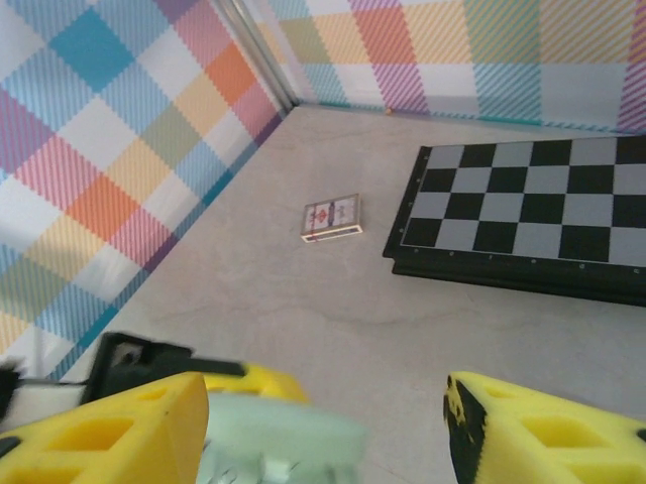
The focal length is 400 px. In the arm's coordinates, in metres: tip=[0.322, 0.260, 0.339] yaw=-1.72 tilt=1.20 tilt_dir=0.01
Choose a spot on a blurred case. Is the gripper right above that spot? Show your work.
Blurred case: at (283, 444)
Going straight down, the gripper lands at: (353, 417)
Offset right in the image ≈ -0.018 m
Offset up in the image ≈ -0.006 m
Image right, in the arm's axes = (cos(yaw), sin(yaw)) = (cos(-1.72), sin(-1.72)) = (-0.149, -0.989)
Image up, in the arm's axes = (-sin(yaw), cos(yaw)) = (0.989, -0.149)
Move = offset right × image right + offset up × image up = -0.018 × (-0.149, -0.989) + (-0.006) × (0.989, -0.149) = (-0.003, 0.019) m
Goal = tip + move = (0.322, 0.260) + (-0.003, 0.019) = (0.319, 0.279) m
Length of the move = √((-0.003)² + 0.019²) = 0.019 m
Lined up (within 0.02 m)? 0.019 < 0.02, so yes
